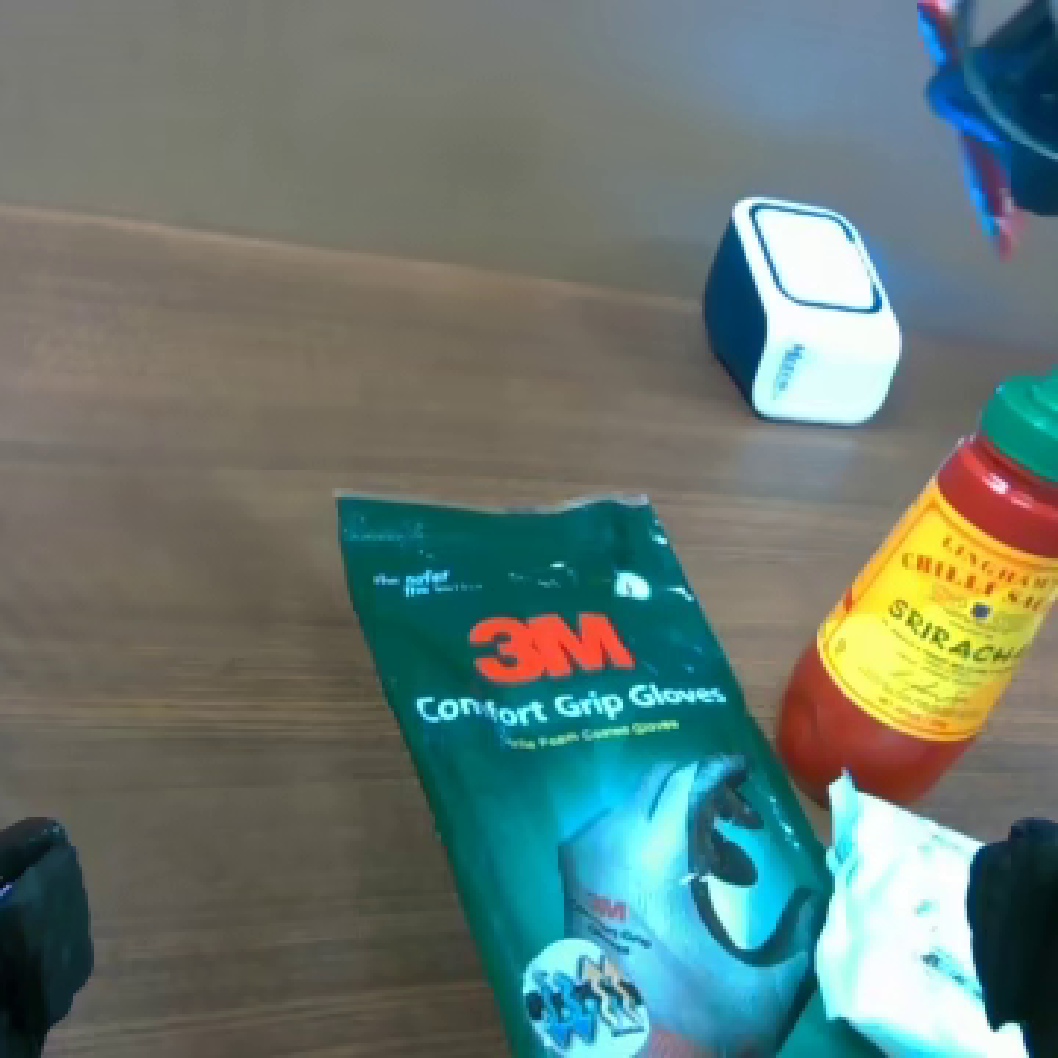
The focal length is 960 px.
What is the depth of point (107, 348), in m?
0.454
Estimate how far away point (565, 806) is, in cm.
28.2
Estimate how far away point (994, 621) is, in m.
0.287
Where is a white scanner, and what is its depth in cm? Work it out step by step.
Position in the image: (803, 310)
Edges: (703, 304), (893, 319)
Apparent size = √((893 − 703)² + (319 − 304)²) = 191 px
Actual size ≈ 11.5 cm
Distance = focal length × actual size ÷ apparent size = 960 × 11.5 ÷ 191 = 57.8 cm
